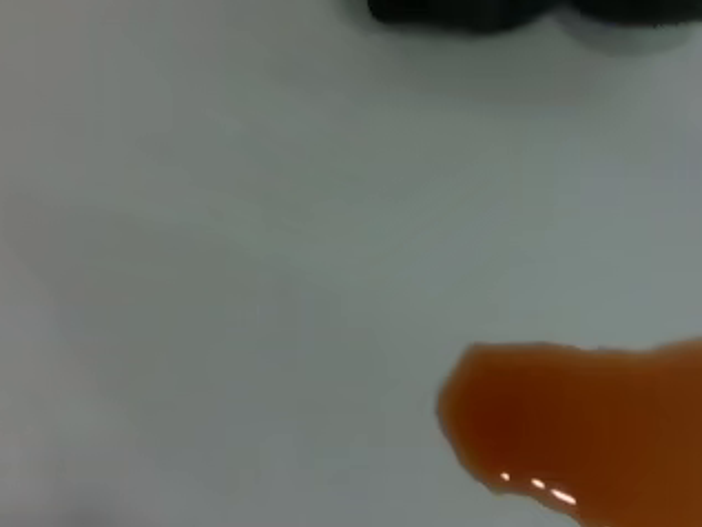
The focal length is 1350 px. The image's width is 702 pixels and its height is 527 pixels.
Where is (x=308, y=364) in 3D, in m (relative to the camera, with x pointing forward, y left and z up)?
(0.229, 0.007, -0.017)

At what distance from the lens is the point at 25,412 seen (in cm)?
21.7

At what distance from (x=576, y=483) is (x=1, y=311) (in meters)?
0.10

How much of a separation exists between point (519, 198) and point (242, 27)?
0.06 metres

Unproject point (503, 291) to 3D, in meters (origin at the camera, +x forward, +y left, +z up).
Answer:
(0.240, -0.027, -0.005)

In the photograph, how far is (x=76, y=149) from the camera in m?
0.23

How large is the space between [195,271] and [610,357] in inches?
2.95

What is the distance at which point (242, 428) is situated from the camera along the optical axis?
0.732ft

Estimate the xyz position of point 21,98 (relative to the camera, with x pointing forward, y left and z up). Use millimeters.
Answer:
(234, 57, 29)

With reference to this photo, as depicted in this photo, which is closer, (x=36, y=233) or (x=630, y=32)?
(x=36, y=233)

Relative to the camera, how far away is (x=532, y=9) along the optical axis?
0.818 feet

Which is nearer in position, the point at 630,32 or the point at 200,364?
the point at 200,364

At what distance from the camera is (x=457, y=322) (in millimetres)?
237

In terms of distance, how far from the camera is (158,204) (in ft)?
0.76

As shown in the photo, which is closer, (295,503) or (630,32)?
(295,503)

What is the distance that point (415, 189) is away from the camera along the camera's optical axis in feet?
0.80

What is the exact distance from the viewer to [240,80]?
9.57 inches

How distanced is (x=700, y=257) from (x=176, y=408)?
0.10 metres

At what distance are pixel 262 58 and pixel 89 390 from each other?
0.07 metres

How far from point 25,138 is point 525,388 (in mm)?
97

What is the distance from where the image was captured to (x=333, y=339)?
23.1 centimetres
